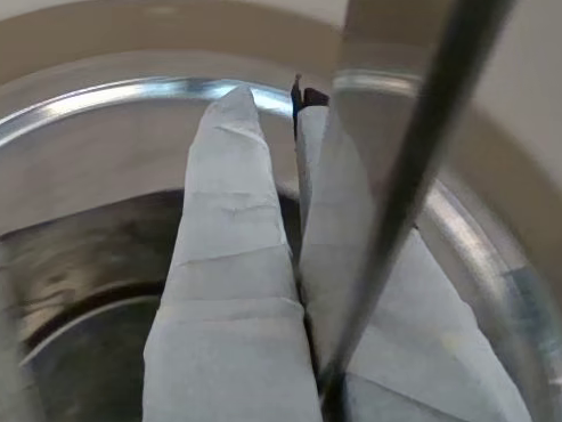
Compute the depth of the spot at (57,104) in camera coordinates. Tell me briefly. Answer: The spot at (57,104) is at a depth of 0.257 m.
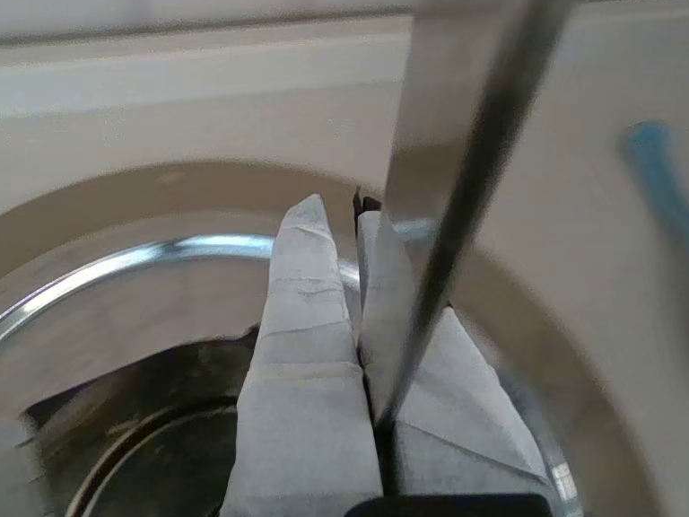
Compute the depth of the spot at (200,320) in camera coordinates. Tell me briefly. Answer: The spot at (200,320) is at a depth of 0.217 m.
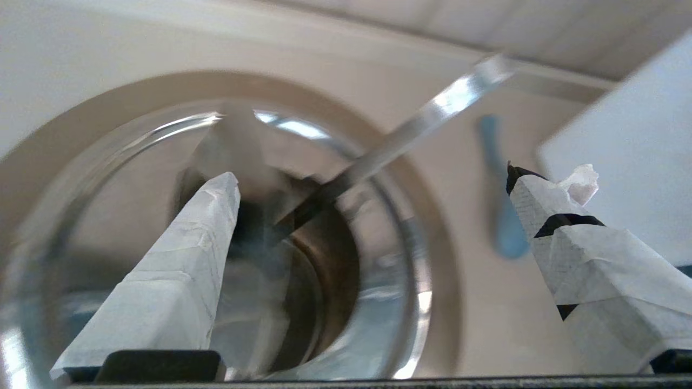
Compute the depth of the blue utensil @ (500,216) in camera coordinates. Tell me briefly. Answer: The blue utensil @ (500,216) is at a depth of 0.314 m.
